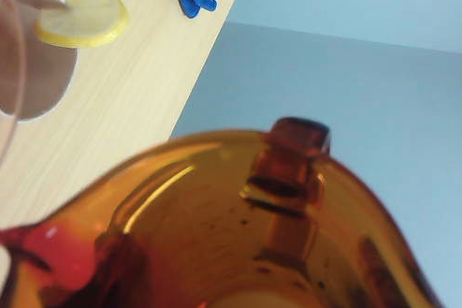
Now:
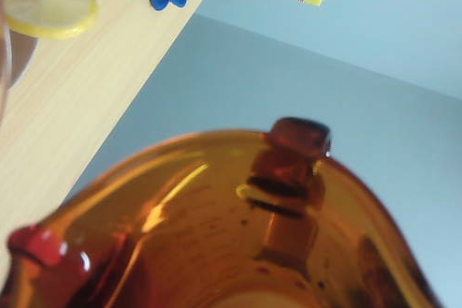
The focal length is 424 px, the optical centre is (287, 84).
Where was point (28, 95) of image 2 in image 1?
[84, 115]
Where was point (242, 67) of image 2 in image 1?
[285, 66]
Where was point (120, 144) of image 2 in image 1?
hidden
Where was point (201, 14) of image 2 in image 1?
[235, 21]
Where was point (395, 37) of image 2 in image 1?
[435, 9]
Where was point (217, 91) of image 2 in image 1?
[264, 93]
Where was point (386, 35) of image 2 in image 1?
[426, 7]
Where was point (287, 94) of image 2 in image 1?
[333, 84]
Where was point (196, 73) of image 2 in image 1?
[242, 79]
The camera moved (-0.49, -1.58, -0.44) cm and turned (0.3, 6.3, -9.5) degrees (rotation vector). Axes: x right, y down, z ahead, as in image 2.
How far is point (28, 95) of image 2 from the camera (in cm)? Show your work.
Match in image 1: (84, 115)
Lens distortion: small
Without the rotation = (84, 115) rotated by (-0.3, -6.3, 9.5) degrees = (21, 79)
Disparity in y = 79 − 95 = -16 px
Pixels from centre = 79 − 84 = -5 px
Depth = (focal length × move down − pixels from centre × move ahead) / disparity = (424 × (-1.58) − (-5) × (-0.44)) / (-16) = (-669.92 − 2.2) / (-16) = -672.12 / (-16) = 42.0 cm
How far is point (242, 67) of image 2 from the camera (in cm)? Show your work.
Match in image 1: (285, 66)
Lens distortion: small
Without the rotation = (285, 66) rotated by (-0.3, -6.3, 9.5) degrees = (241, 64)
Disparity in y = 64 − 67 = -3 px, too small to triangulate
Depth by eye ≈ 231.5 cm
